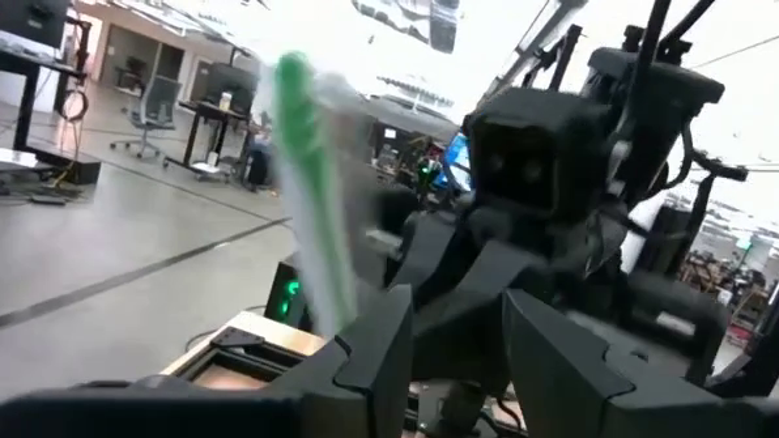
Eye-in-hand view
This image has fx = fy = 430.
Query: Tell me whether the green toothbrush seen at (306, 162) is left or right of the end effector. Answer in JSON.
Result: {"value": "left"}
